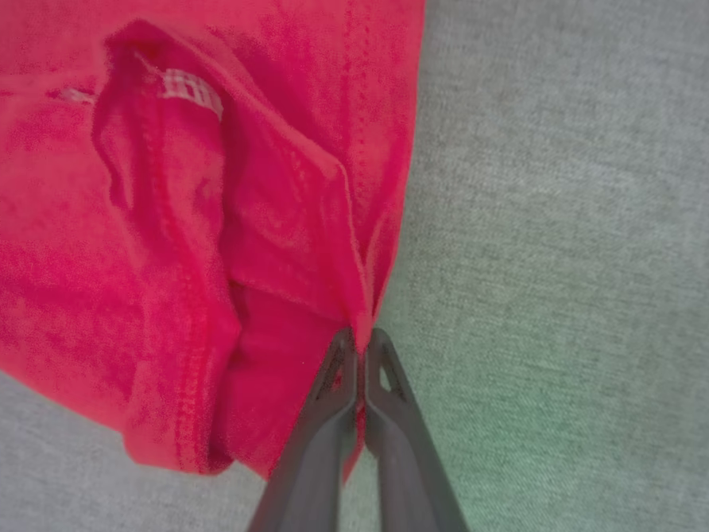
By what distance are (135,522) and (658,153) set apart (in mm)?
181

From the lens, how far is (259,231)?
10.5cm

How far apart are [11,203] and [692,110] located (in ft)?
0.623

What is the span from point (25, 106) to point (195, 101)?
6.0cm

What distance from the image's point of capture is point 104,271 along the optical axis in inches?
4.52

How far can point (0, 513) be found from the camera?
126 millimetres

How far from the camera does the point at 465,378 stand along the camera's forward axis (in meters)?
0.103

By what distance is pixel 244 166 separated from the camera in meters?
0.105

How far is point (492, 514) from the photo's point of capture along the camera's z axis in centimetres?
10.5

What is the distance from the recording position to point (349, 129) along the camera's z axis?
0.330 feet

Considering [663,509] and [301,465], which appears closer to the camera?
[301,465]

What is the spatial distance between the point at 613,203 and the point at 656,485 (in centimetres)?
7.5

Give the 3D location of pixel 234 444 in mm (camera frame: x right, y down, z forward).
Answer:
(-33, 49, 108)

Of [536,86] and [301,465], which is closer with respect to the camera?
[301,465]

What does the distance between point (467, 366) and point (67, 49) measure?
14.5 centimetres

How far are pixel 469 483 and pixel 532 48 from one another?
4.52 inches

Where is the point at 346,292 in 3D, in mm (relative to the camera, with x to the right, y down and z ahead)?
(-2, 7, 101)

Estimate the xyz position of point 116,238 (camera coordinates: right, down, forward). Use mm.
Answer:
(-69, -8, 113)

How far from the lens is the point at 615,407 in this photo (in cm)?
10.0

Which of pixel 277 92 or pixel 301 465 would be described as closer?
pixel 301 465

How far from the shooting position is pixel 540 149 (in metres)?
0.099
